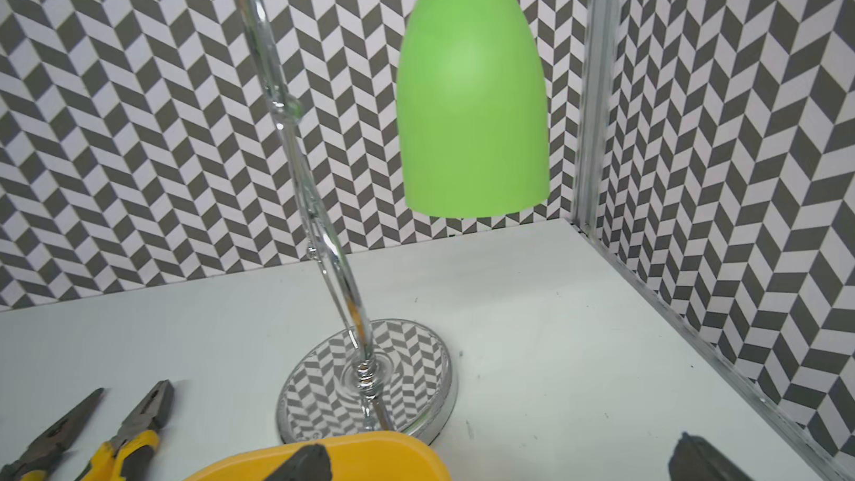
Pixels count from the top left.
To reach the yellow-and-black pliers at x=116, y=468, the hand has to go left.
Looking down the gripper's axis, the fingertips are behind the yellow-and-black pliers at x=116, y=468 by 0.095 m.
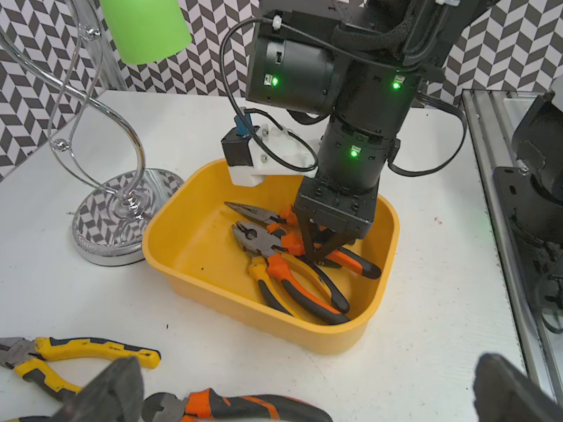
To reach the big yellow pliers at x=21, y=354, the hand has to go left.
Looking down the gripper's axis, the fingertips are behind the big yellow pliers at x=21, y=354 by 0.156 m.
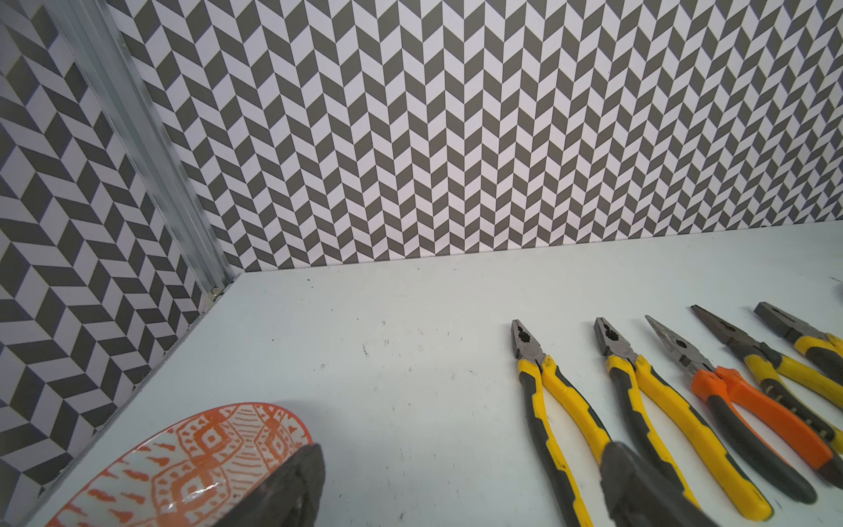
To reach the removed pliers at x=762, y=359, the hand has to go right.
Looking down the gripper's axis, the fingertips are behind the removed pliers at x=762, y=359 by 0.144 m.
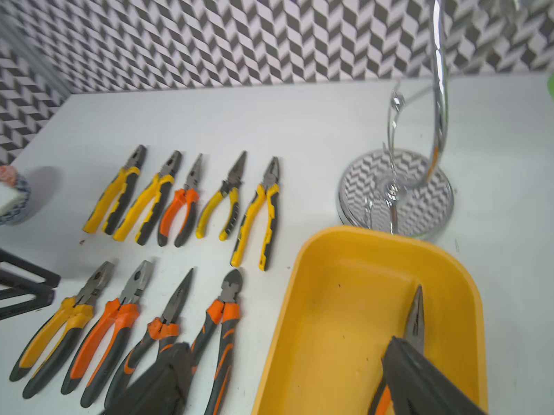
To reach the orange pliers at x=186, y=195, the hand has to go left.
Looking down the gripper's axis, the fingertips are behind the orange pliers at x=186, y=195 by 0.288 m.
